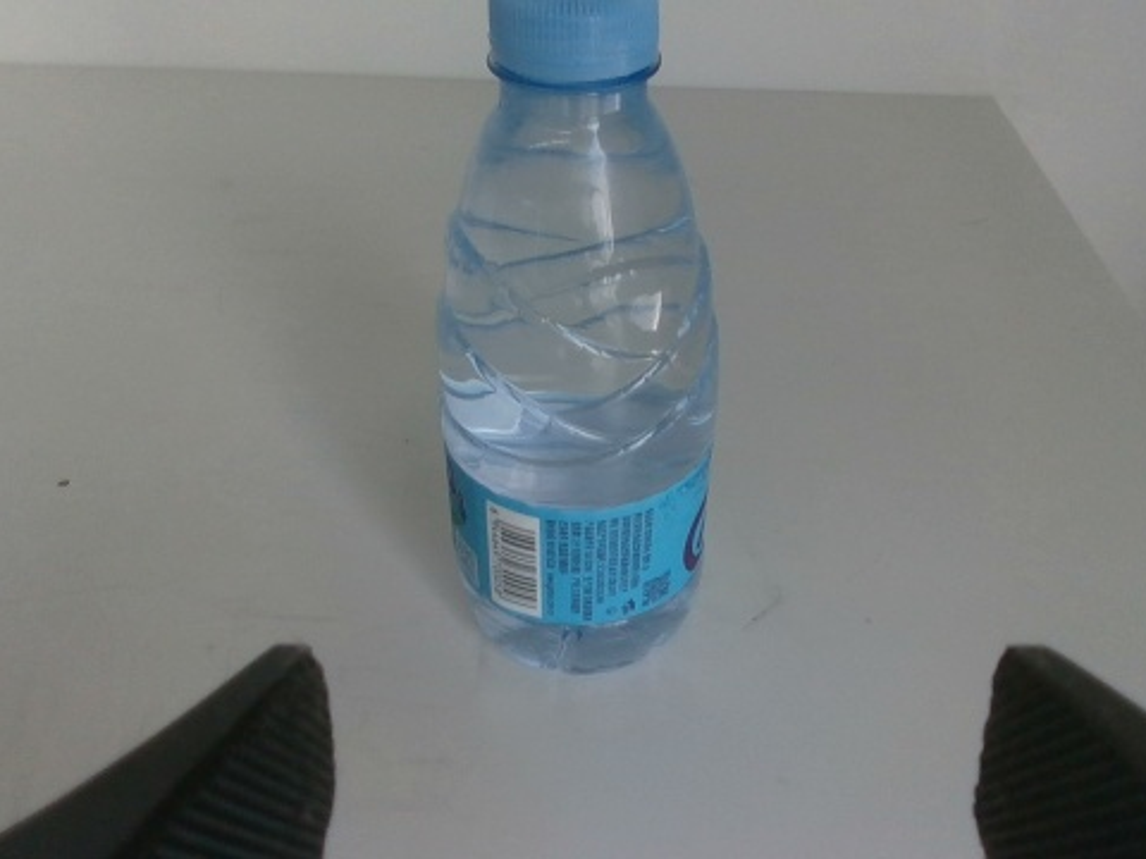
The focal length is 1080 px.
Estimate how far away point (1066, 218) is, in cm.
50.0
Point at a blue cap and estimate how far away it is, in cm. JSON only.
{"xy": [562, 39], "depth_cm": 19.2}
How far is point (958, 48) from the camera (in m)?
0.596
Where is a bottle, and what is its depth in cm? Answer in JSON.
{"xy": [576, 325], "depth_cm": 21.9}
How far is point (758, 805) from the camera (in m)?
0.257
